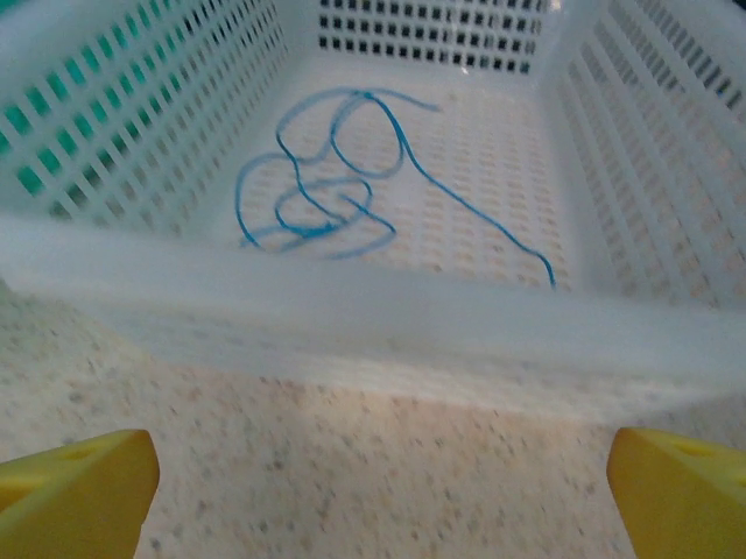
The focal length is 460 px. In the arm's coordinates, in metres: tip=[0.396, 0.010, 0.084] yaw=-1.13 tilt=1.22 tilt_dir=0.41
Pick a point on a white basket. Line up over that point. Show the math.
White basket: pixel (349, 309)
Spot straight below the gripper: (361, 547)
Error right in the picture: about -0.009 m
Error up in the picture: about 0.012 m
Picture right, in the arm's axes = (cos(yaw), sin(yaw)) = (cos(-1.13), sin(-1.13)) = (0.427, -0.904)
Picture up, in the arm's axes = (-sin(yaw), cos(yaw)) = (0.904, 0.427)
Move = error right * picture right + error up * picture up = -0.009 * (0.427, -0.904) + 0.012 * (0.904, 0.427) = (0.007, 0.013) m
New position = tip + move = (0.396, 0.010) + (0.007, 0.013) = (0.403, 0.023) m
Distance to move = sqrt(0.007^2 + 0.013^2) = 0.015 m
Lined up already (within 0.02 m)? 0.015 < 0.02, so yes
